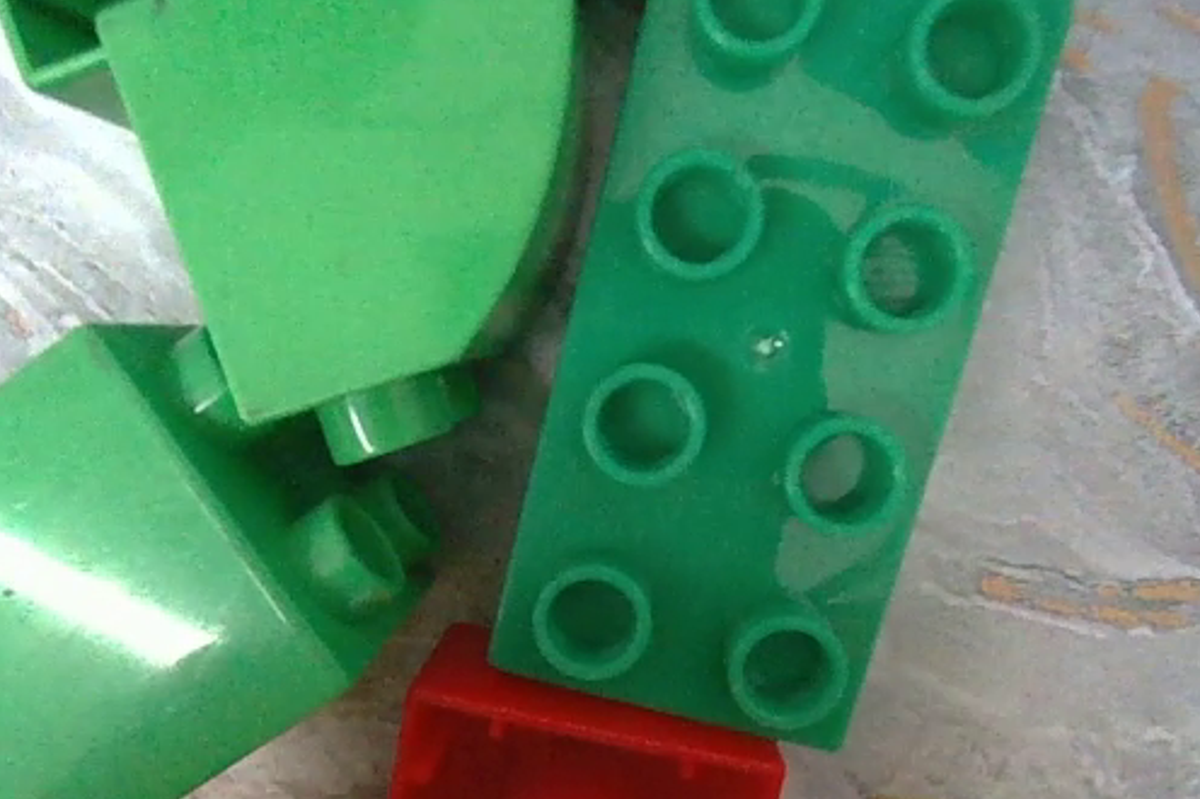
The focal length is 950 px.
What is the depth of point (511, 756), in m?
0.077
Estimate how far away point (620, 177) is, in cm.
7.2
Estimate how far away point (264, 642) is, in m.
0.068
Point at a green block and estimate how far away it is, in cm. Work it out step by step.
Pixel: (840, 88)
Opposite edges: (585, 275), (962, 372)
Size in pixels = √((962 − 585)² + (372 − 275)²) = 389 px
Real size ≈ 3.1 cm
Distance = focal length × real size / size in pixels = 950 × 3.1 / 389 = 7.6 cm
